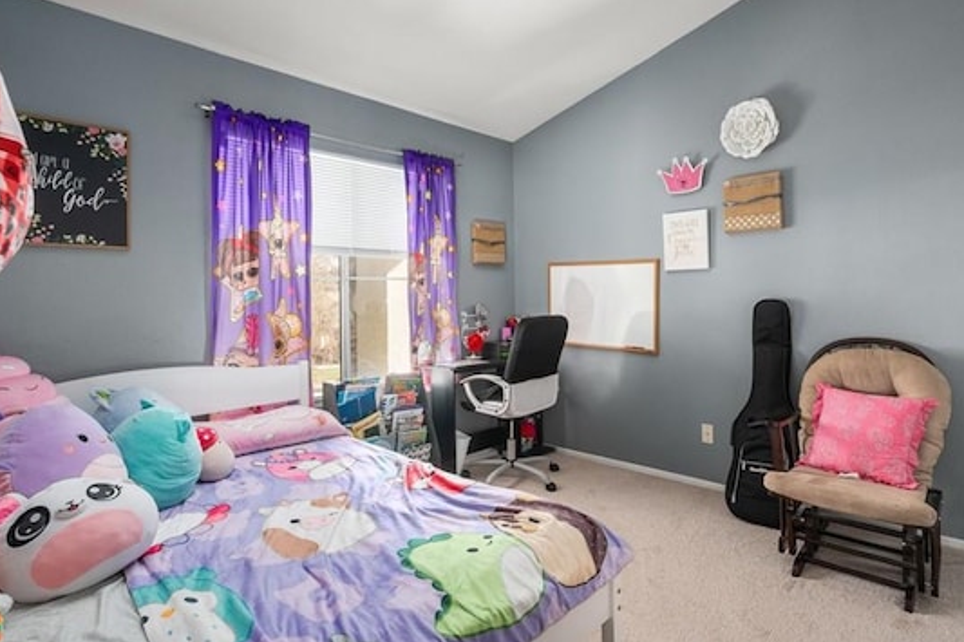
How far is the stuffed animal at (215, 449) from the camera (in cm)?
210.9
